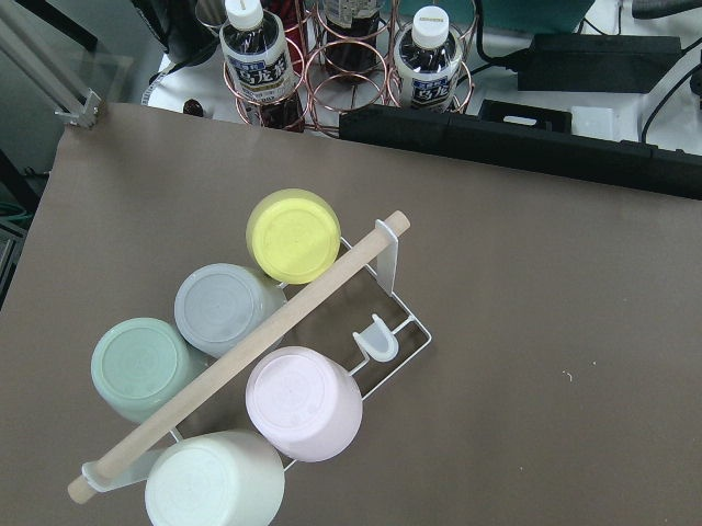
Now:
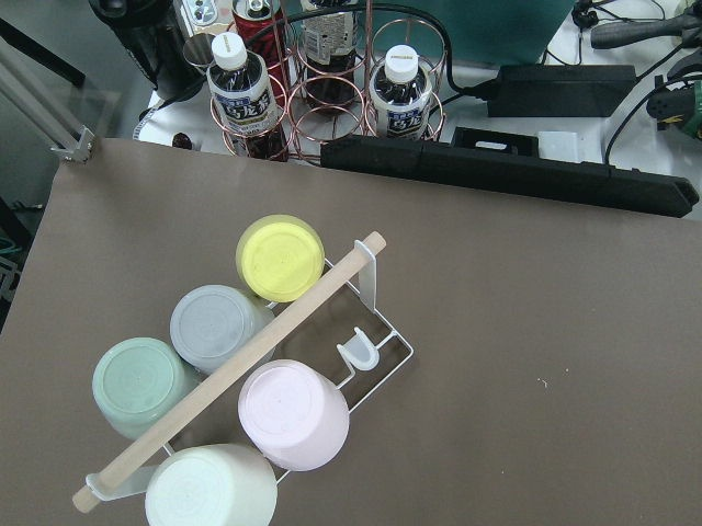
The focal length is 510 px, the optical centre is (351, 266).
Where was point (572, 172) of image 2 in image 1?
[609, 151]
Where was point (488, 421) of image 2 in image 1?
[508, 414]
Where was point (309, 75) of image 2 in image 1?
[329, 39]
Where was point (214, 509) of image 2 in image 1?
[218, 504]
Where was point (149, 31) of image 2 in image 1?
out of view
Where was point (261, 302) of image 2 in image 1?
[272, 283]
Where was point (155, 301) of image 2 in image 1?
[161, 277]
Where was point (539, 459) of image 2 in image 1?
[560, 456]
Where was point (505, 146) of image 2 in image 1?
[535, 121]
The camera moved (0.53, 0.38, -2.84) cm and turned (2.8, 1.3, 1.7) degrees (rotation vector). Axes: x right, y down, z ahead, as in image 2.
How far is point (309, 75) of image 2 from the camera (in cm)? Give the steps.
In image 1: (329, 39)
Lens distortion: small
Without the rotation = (329, 39) rotated by (-2.8, -1.3, -1.7) degrees = (312, 69)
Shift in y = 69 - 75 = -6 px, too small to triangulate
Depth by eye ≈ 61.5 cm
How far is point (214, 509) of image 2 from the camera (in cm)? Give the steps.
In image 1: (218, 504)
Lens distortion: small
Without the rotation = (218, 504) rotated by (-2.8, -1.3, -1.7) degrees = (210, 541)
Shift in y = 541 - 509 = 32 px
Pixels from centre = 541 - 266 = 275 px
Depth = (focal length · move down - pixels from centre · move ahead) / shift = (510 · 0.38 - 275 · (-2.84)) / 32 = (193.8 - (-781)) / 32 = 974.8 / 32 = 30.5 cm
